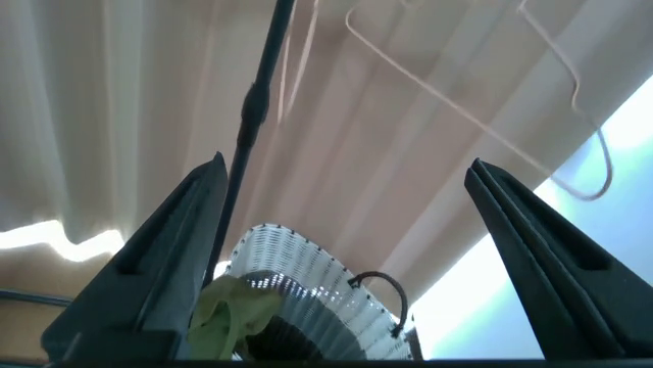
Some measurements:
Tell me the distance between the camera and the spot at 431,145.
about 811 millimeters
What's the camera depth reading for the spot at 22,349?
about 784 millimeters
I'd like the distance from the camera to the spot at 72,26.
about 620 millimeters
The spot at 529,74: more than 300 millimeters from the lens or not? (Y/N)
Y
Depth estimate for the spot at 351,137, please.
about 801 millimeters
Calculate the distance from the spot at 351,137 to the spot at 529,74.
about 401 millimeters
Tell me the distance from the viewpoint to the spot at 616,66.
about 691 millimeters
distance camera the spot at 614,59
about 683 millimeters
